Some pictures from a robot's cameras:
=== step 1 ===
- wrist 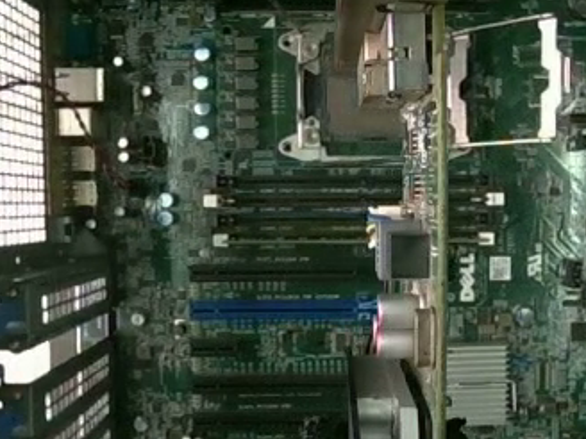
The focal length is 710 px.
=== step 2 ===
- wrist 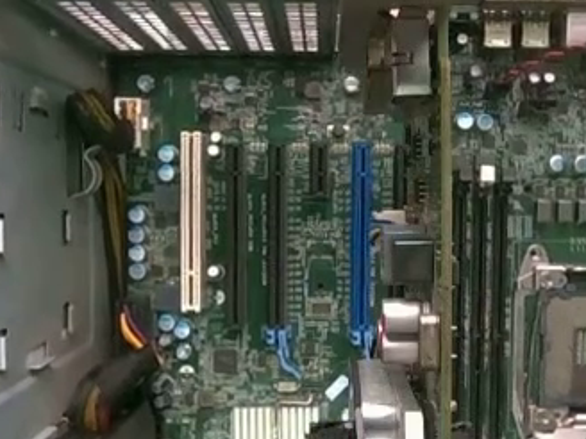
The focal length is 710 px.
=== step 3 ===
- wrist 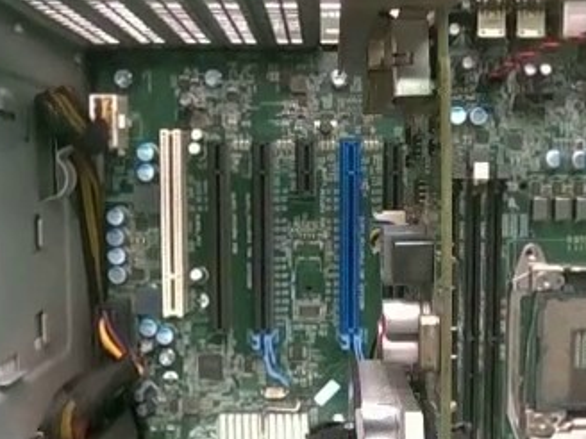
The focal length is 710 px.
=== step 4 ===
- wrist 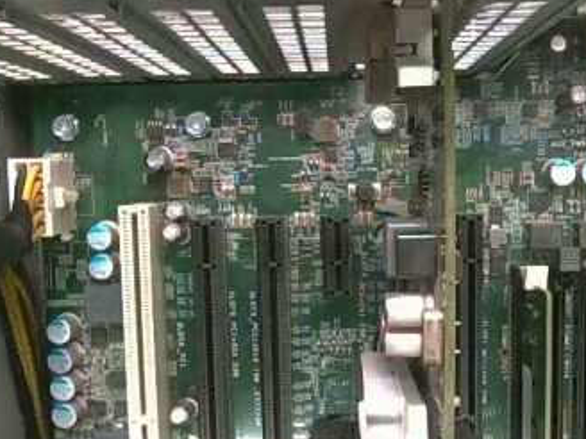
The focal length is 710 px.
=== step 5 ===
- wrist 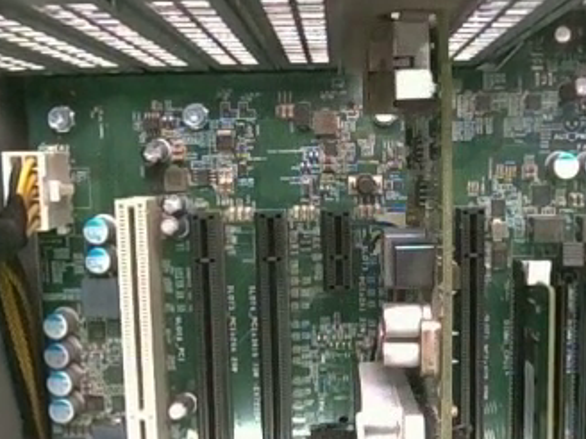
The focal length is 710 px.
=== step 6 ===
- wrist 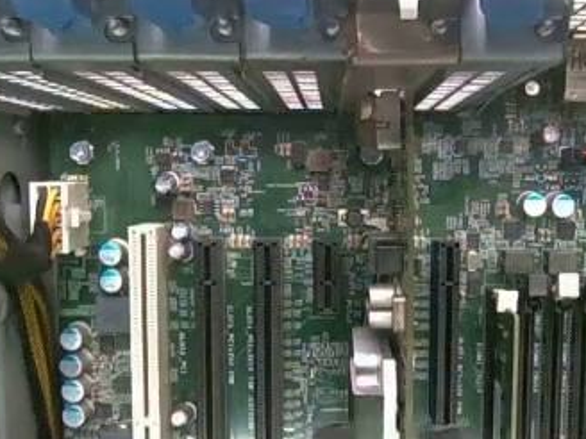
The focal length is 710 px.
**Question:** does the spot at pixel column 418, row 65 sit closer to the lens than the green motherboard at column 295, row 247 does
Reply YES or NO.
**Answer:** YES

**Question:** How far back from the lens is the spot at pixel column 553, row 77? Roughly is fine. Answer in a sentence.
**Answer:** From the viewpoint of this photo, the spot at pixel column 553, row 77 is 23 cm away.

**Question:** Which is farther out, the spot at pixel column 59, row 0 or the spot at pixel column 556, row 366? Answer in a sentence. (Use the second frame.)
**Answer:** Of the spot at pixel column 59, row 0 and the spot at pixel column 556, row 366, the more remote from the camera is the spot at pixel column 556, row 366.

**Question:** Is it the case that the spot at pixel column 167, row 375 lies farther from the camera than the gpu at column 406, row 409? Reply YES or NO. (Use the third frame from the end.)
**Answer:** YES

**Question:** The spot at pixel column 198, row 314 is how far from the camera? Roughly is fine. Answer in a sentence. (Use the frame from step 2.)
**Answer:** The spot at pixel column 198, row 314 lies at roughly 35 cm from the camera.

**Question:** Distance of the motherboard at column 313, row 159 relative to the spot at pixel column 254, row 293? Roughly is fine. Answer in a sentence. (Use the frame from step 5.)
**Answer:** The actual distance between the spot at pixel column 254, row 293 and the motherboard at column 313, row 159 is close to 5 cm.

